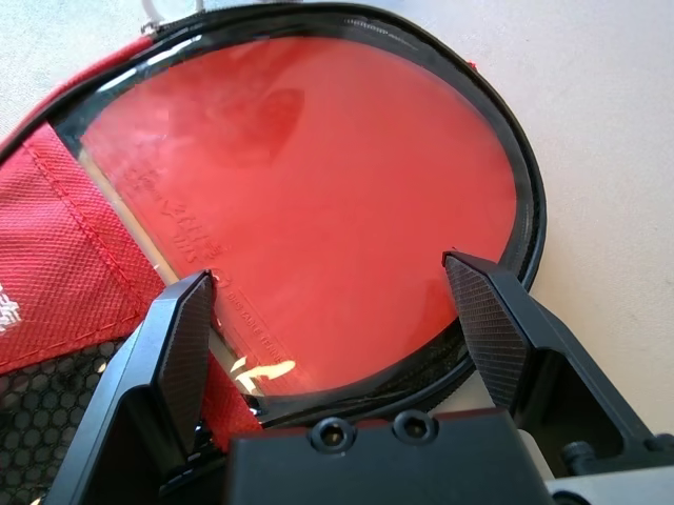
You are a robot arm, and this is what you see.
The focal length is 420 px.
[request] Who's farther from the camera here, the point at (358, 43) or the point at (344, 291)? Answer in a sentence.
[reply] The point at (358, 43) sits farther back.
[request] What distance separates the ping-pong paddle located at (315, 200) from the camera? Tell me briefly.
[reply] 0.136 metres or so.
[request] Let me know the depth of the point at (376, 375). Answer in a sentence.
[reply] That's 0.117 metres.
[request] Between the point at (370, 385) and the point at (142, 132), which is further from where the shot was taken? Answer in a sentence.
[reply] The point at (142, 132), it's more distant.
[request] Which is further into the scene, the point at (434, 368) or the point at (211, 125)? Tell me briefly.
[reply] Probably the point at (211, 125).
